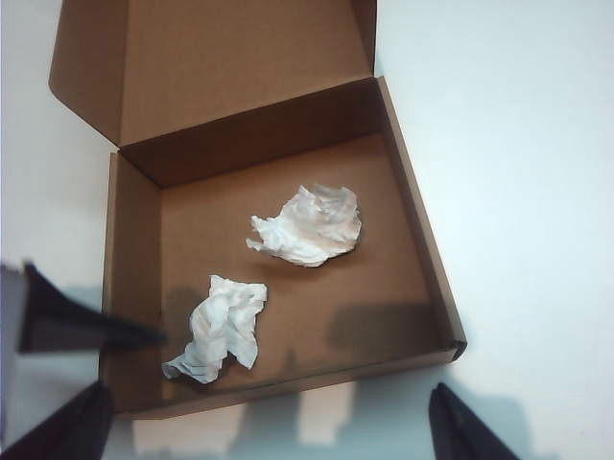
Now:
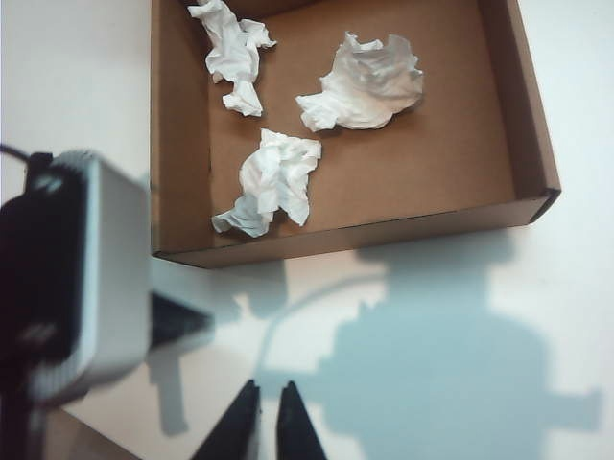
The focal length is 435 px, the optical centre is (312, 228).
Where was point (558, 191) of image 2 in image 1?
[464, 342]
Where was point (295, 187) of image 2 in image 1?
[244, 330]
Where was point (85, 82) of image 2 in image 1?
[41, 230]
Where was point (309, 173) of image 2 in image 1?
[256, 315]
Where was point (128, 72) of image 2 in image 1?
[84, 220]
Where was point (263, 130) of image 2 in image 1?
[212, 277]
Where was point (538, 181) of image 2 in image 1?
[448, 333]
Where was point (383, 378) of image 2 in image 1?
out of view
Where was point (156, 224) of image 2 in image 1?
[105, 384]
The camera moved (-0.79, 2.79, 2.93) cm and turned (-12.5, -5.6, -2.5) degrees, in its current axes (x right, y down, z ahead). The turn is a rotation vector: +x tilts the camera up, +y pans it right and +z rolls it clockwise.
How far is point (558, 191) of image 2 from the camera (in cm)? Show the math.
Same point in image 1: (464, 342)
Lens distortion: small
With the camera's turn undone = (464, 342) rotated by (12.5, 5.6, 2.5) degrees = (504, 254)
Shift in y = 254 - 191 = 63 px
Pixels from centre = 254 - 228 = 26 px
Depth = (focal length * move down - pixels from centre * move ahead) / shift = (435 * 2.79 - 26 * 2.93) / 63 = (1213.65 - 76.18) / 63 = 1137.47 / 63 = 18.1 cm
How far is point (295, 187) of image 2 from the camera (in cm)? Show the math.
Same point in image 1: (244, 330)
Lens distortion: small
With the camera's turn undone = (244, 330) rotated by (12.5, 5.6, 2.5) degrees = (286, 231)
Shift in y = 231 - 187 = 44 px
Pixels from centre = 231 - 228 = 3 px
Depth = (focal length * move down - pixels from centre * move ahead) / shift = (435 * 2.79 - 3 * 2.93) / 44 = (1213.65 - 8.79) / 44 = 1204.86 / 44 = 27.4 cm
